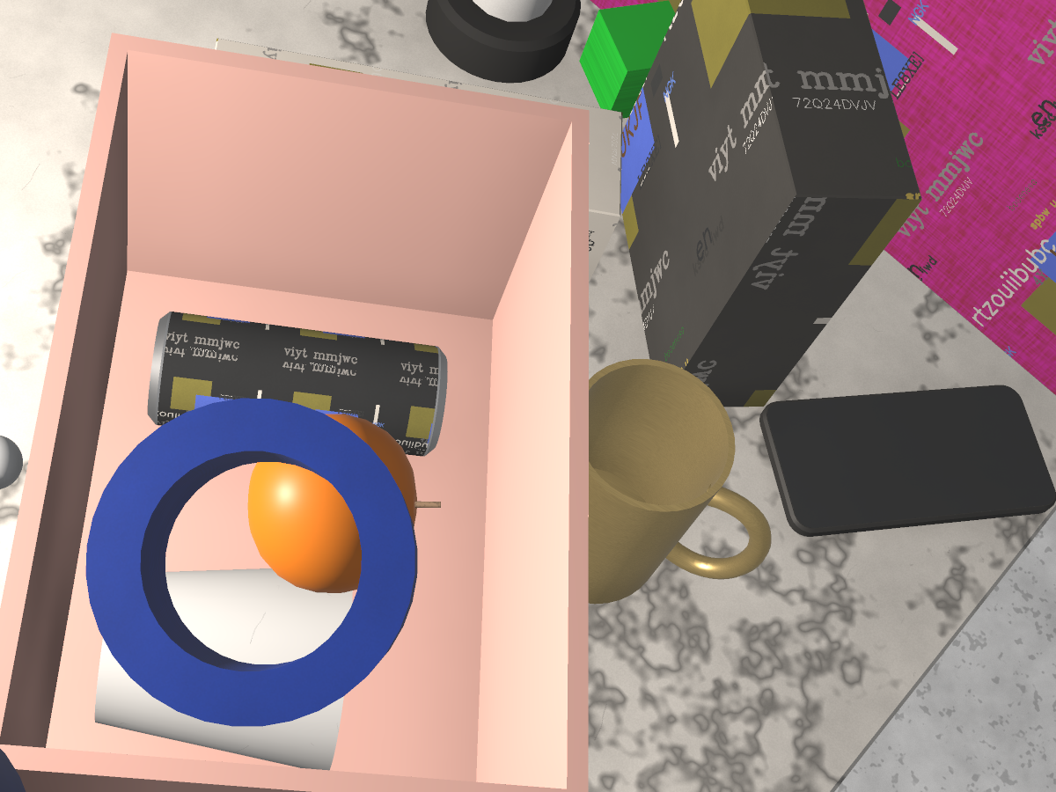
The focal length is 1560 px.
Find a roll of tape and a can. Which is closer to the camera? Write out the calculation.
Roll of tape: pixel (143, 542), depth ≈ 53.8 cm
Can: pixel (299, 374), depth ≈ 70.9 cm
Comparison: 53.8 < 70.9
Answer: roll of tape
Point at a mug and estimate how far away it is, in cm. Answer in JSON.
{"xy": [658, 462], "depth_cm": 74.8}
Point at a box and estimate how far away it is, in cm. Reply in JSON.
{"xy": [759, 185], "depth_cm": 67.9}
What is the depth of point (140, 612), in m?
0.54
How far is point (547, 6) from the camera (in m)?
0.87
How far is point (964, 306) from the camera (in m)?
1.19
